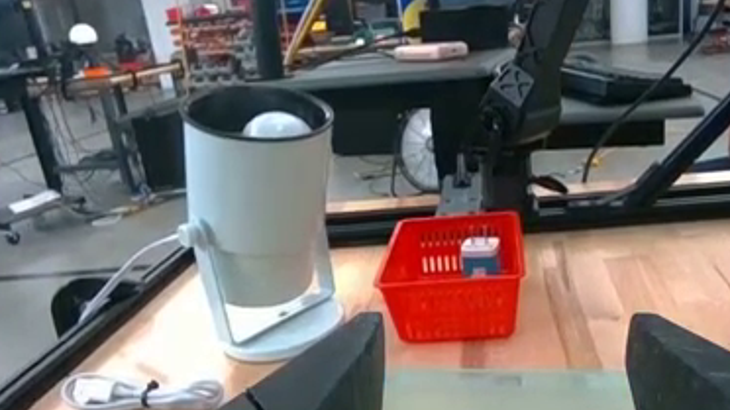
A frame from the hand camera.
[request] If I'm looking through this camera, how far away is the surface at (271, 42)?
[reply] 1.158m
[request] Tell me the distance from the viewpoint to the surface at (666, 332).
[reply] 0.090m
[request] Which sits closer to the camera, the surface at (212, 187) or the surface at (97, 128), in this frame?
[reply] the surface at (212, 187)
